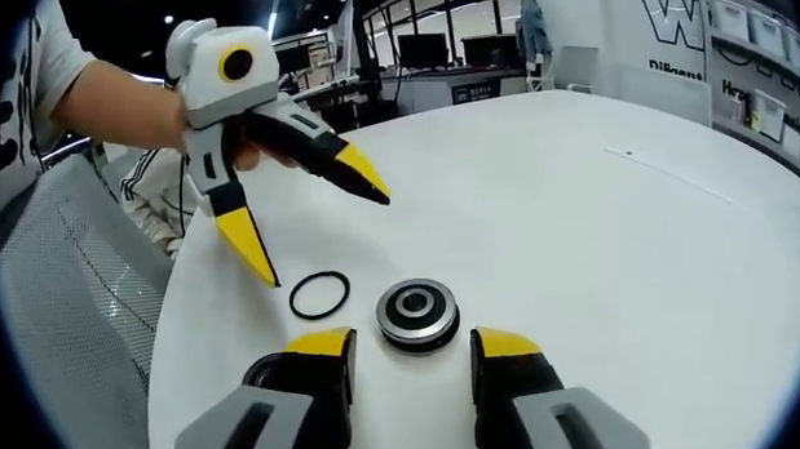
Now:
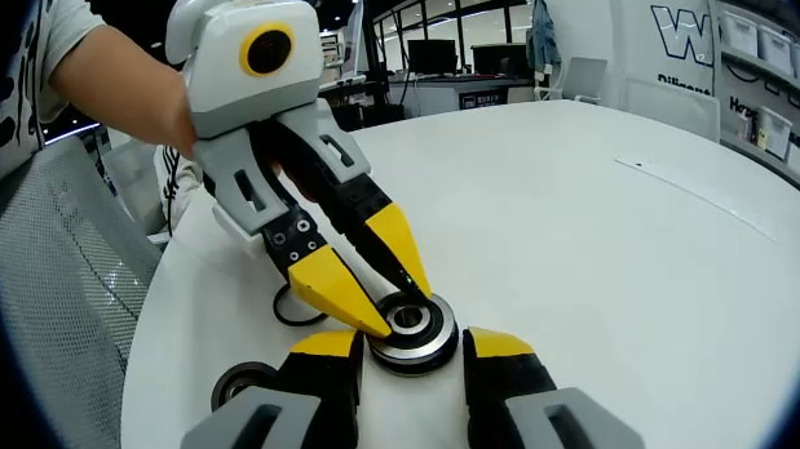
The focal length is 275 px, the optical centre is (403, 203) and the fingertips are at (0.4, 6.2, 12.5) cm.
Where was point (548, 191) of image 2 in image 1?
[540, 183]
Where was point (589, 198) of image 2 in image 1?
[580, 188]
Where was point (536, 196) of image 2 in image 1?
[528, 189]
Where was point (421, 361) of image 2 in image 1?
[426, 341]
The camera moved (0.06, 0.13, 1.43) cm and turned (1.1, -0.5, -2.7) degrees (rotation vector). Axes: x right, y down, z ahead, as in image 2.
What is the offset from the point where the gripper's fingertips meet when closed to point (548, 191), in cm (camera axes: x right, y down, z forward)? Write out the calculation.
In image 1: (540, 183)
Lens distortion: small
Without the rotation = (540, 183) rotated by (-1.1, 0.5, 2.7) degrees = (544, 195)
Parallax in x = 544 - 548 = -4 px, too small to triangulate
Depth ≈ 24.6 cm
Right of the camera ≈ 14.3 cm
Down from the camera ≈ -1.2 cm
Offset = (right, down, depth) - fingertips = (14.3, -1.2, 24.6) - (0.4, 6.2, 12.5) = (13.9, -7.4, 12.1) cm
Would the fingertips close on that exact spot? no
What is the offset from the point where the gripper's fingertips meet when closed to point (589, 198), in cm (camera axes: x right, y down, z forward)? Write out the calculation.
In image 1: (580, 188)
Lens distortion: too large to triangulate
Depth ≈ 22.4 cm
Right of the camera ≈ 18.1 cm
Down from the camera ≈ -0.5 cm
Offset = (right, down, depth) - fingertips = (18.1, -0.5, 22.4) - (0.4, 6.2, 12.5) = (17.7, -6.7, 9.9) cm
Would the fingertips close on that exact spot? no
